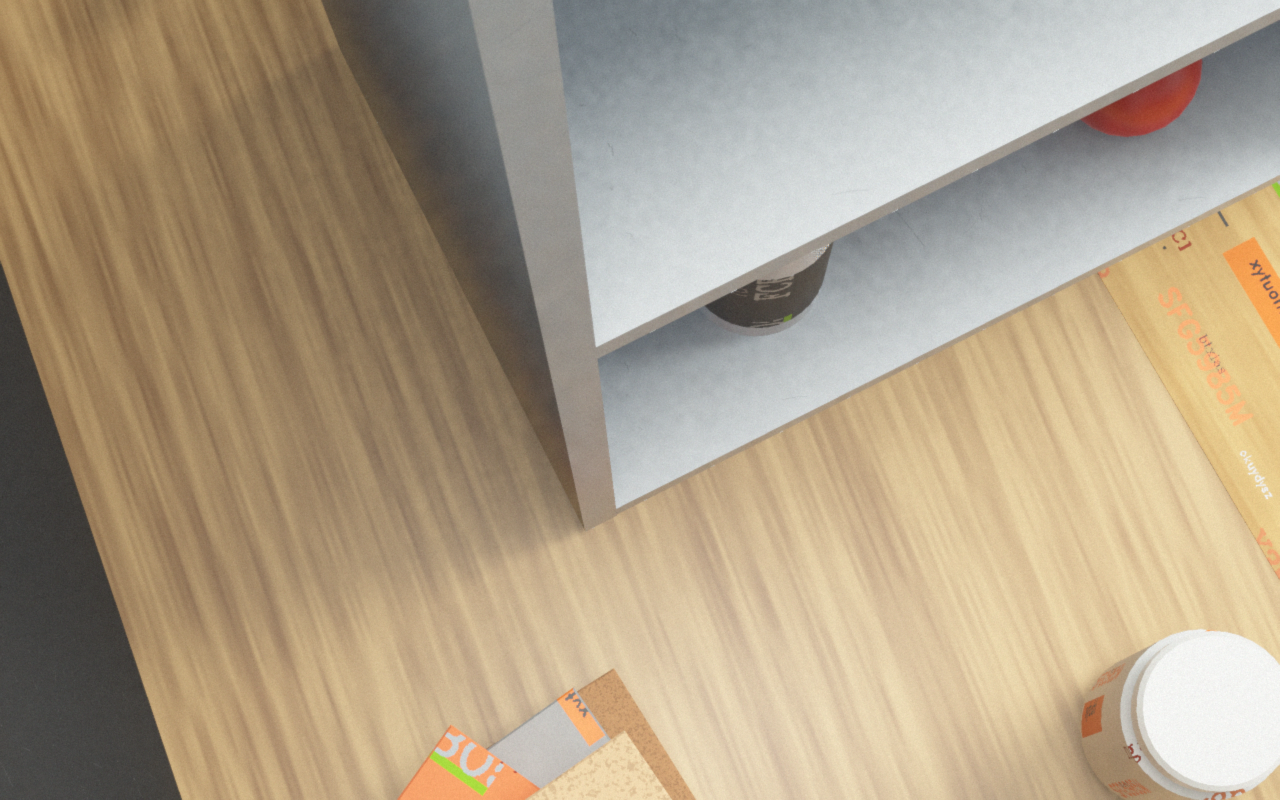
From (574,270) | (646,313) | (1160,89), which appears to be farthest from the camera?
(1160,89)

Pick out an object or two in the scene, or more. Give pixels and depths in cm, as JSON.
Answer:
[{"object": "jar", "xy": [1185, 719], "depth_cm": 85.2}]

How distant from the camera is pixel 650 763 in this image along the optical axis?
0.92 meters

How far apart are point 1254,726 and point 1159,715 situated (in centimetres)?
3.5

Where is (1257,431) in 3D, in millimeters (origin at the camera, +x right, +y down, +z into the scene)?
(263, 13, 987)

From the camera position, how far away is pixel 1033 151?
3.275 feet

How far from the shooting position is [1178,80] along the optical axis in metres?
0.95

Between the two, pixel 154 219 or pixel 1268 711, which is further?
pixel 154 219

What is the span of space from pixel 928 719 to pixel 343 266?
0.32 meters

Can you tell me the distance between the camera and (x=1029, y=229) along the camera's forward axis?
3.251 feet

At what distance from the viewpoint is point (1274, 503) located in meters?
0.98

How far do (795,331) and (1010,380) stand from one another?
0.10 meters

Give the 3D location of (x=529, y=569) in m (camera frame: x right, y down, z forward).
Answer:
(-0.047, 0.072, 0.979)

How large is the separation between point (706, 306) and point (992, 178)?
0.455 ft

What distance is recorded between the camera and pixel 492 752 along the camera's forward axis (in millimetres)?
882

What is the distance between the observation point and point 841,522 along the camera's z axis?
98.2cm

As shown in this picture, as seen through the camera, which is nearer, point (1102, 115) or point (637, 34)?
point (637, 34)

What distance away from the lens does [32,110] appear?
102.3cm
